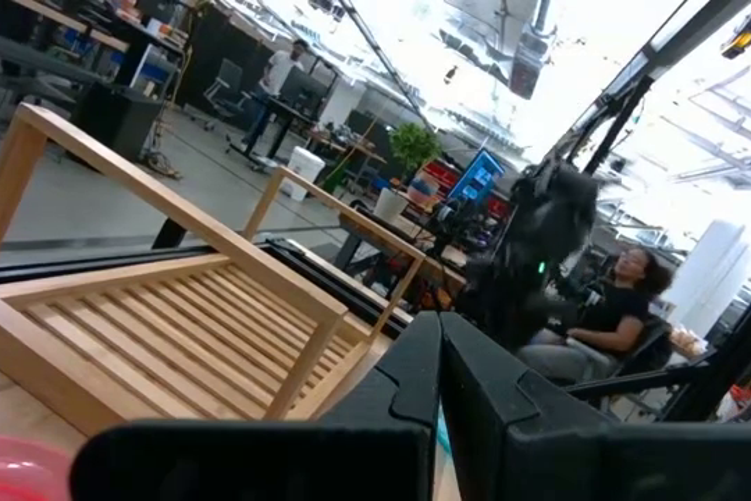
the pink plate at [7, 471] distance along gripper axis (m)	0.094
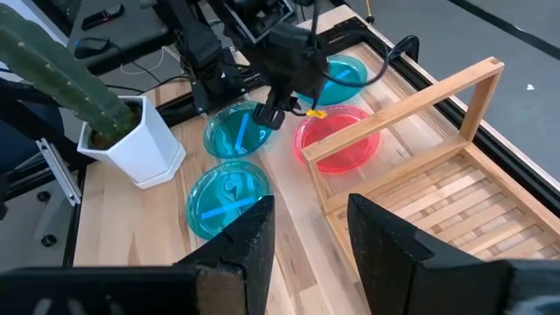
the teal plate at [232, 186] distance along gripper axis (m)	0.381
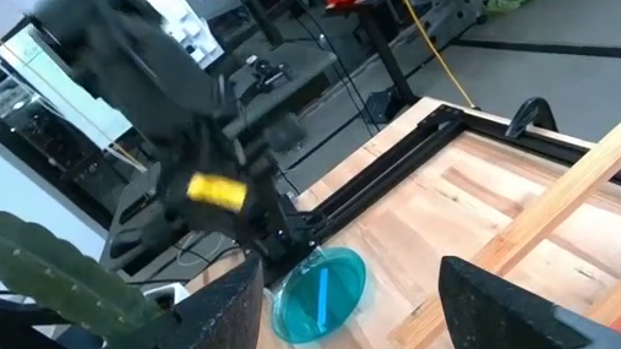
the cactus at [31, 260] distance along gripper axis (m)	0.264
